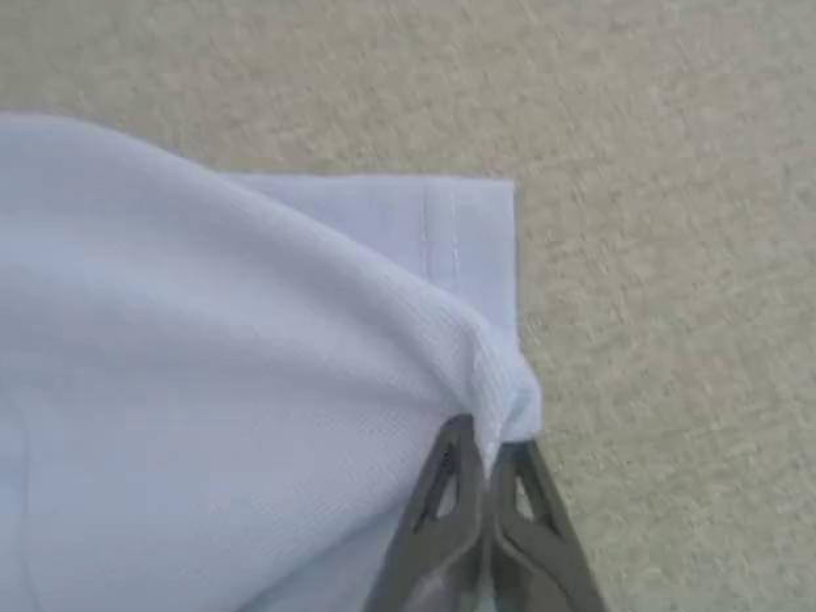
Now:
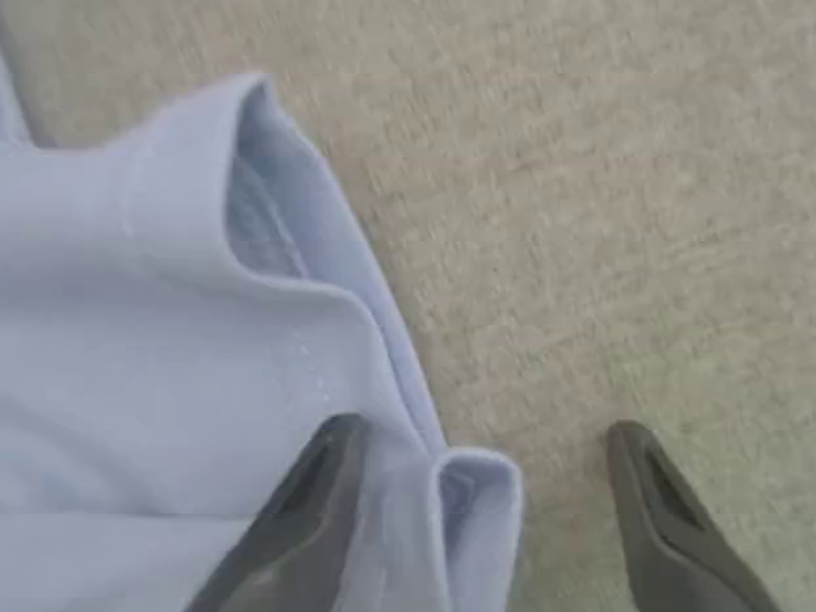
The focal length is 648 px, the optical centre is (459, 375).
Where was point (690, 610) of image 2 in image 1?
on the gripper
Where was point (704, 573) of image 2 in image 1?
on the gripper
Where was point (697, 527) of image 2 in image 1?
on the gripper
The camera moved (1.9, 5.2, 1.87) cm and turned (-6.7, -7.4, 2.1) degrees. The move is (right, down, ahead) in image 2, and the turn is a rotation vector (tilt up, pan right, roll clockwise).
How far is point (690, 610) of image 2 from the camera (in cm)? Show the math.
Same point in image 1: it moves with the camera, so can't triangulate
Estimated depth ≈ 7.3 cm
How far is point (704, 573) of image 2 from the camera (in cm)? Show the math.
Same point in image 1: it moves with the camera, so can't triangulate
Estimated depth ≈ 7.4 cm
